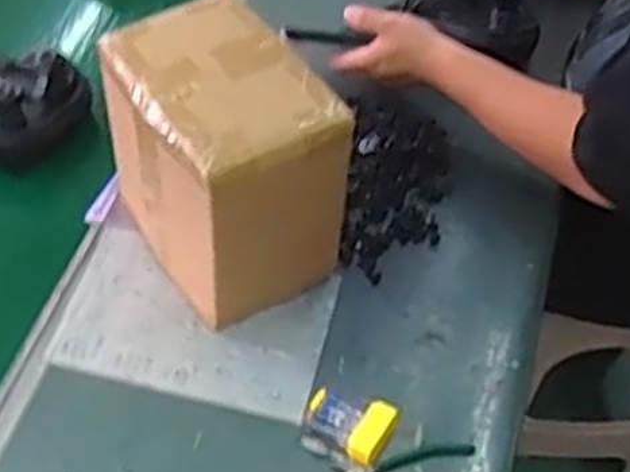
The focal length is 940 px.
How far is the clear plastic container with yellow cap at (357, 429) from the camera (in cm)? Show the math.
Edge pixels: (307, 404), (390, 440)
Actual span ≈ 9.4 cm
Span in pixels = sqrt((390 - 307)^2 + (440 - 404)^2) = 90 px
Depth = focal length * actual span / span in pixels = 940 * 9.4 / 90 = 98.2 cm
